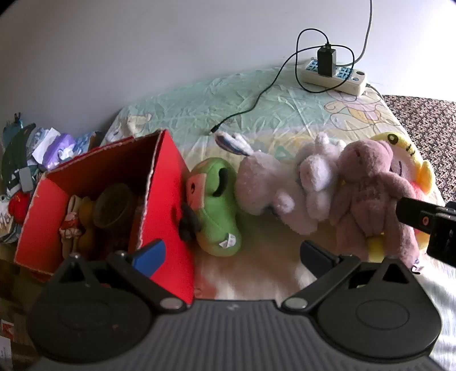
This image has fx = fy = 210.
**Passing an item from the spot of the green plush at (x=211, y=209) to the spot of the pink plush at (x=363, y=206), which image direction does it move: right or left?
1) left
2) right**
2

**If this image were shown on a transparent display and viewed from its front, is the green plush at (x=211, y=209) to the left or right of the pink plush at (x=363, y=206)?
1) left
2) right**
1

**A crop window starts centred on the image; to bring it closer to the red cardboard box at (x=156, y=177), should it slide left or right?
1) right
2) left**
2

**For the longest reach from an image edge to the red cardboard box at (x=156, y=177), should the arm enter from the right or left edge?
1) right
2) left**
1

